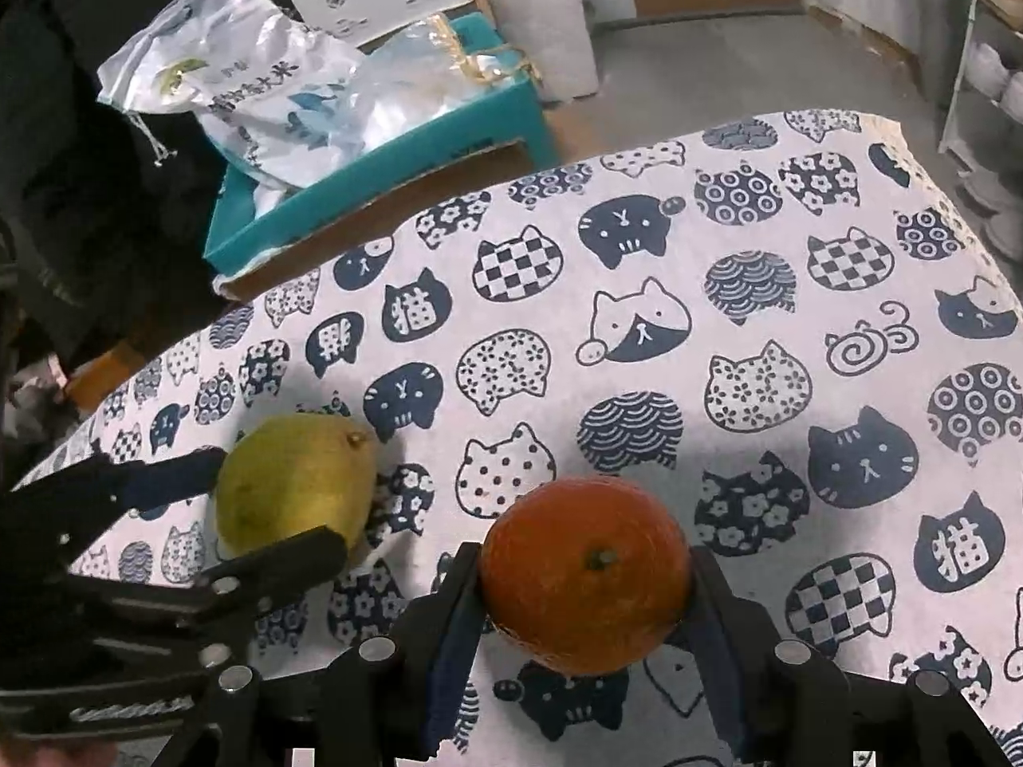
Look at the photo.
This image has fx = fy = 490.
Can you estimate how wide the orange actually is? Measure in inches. 1.7
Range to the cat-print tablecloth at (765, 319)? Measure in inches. 7.4
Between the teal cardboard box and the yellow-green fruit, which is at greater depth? teal cardboard box
